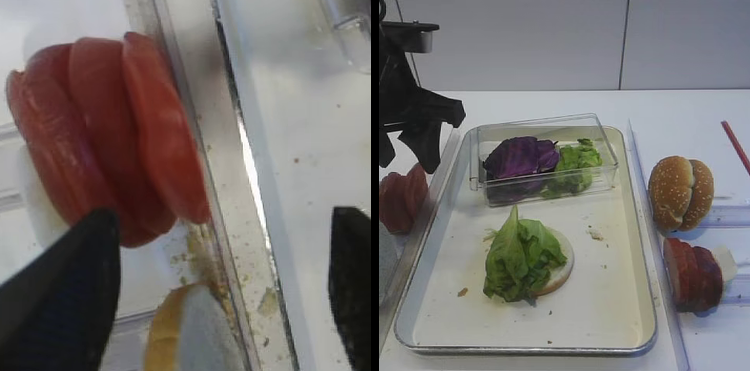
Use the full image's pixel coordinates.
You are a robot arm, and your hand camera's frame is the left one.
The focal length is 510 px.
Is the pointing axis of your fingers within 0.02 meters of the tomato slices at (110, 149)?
no
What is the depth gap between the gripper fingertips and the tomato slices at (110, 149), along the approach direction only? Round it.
about 2 inches
